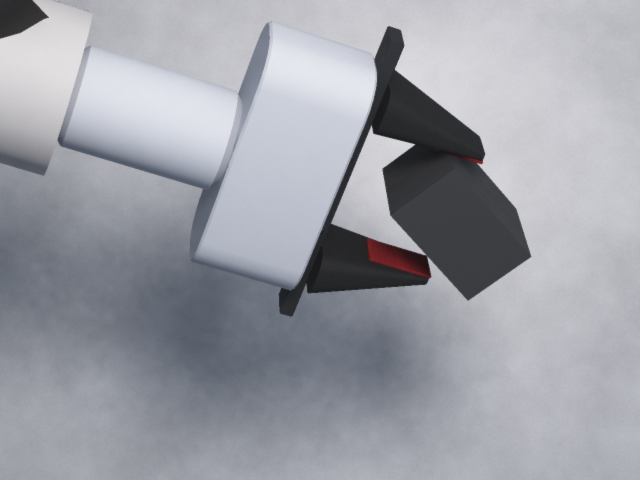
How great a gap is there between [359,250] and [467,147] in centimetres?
6.6

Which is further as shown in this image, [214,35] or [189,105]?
[214,35]

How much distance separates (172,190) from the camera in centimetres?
94.3

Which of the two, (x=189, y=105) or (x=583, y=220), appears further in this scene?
(x=583, y=220)

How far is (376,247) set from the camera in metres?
0.696

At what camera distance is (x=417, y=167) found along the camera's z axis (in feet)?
2.220

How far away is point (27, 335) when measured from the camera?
0.937 m

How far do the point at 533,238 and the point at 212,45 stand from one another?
21.3 cm

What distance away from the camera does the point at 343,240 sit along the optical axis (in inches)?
27.31

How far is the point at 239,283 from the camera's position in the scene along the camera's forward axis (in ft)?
3.082

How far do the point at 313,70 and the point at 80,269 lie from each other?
13.50 inches

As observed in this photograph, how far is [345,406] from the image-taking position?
3.068 feet

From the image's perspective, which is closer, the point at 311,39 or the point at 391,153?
the point at 311,39

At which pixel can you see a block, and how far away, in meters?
(455, 217), 0.664 meters

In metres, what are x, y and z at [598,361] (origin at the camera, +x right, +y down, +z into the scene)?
(0.157, 0.068, 0.937)

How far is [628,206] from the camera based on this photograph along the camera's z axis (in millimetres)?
943

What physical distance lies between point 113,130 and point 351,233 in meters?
0.119

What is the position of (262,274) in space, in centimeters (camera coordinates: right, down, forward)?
(-2.3, 1.4, 67.3)
